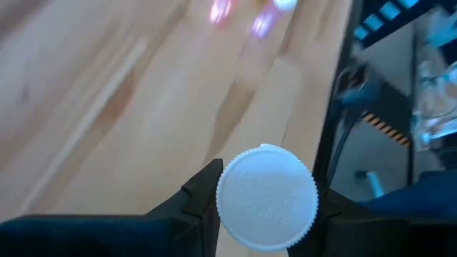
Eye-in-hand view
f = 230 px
<question>Would the camera flash's light be weaker by the time it reached the white cap at pixel (267,203) than at the translucent pink bottle at pixel (264,26)?</question>
<answer>no</answer>
<question>In a depth image where larger numbers mean farther from the camera, which would have the larger value, the translucent pink bottle at pixel (264,26) or the white cap at pixel (267,203)?</question>
<answer>the translucent pink bottle</answer>
<question>Counting pixel rows from the top of the image, which of the translucent pink bottle at pixel (264,26) or the white cap at pixel (267,203) has the higher row index?</question>
<answer>the white cap</answer>
